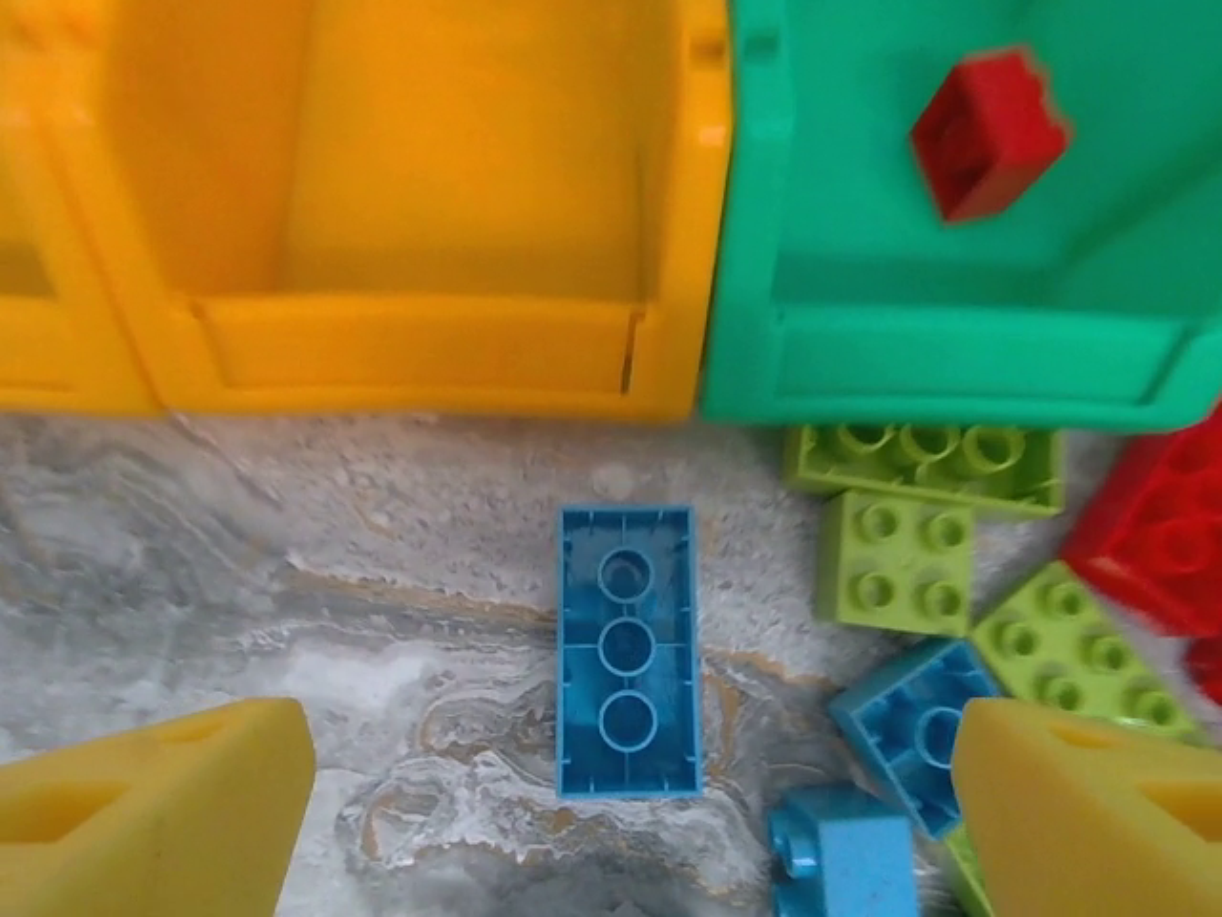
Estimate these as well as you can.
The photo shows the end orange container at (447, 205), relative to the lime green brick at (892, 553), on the left.
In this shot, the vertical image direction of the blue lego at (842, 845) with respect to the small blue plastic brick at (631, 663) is down.
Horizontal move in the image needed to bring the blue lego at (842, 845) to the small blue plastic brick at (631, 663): left.
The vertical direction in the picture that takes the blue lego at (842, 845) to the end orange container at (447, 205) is up.
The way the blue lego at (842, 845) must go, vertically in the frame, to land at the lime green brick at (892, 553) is up.
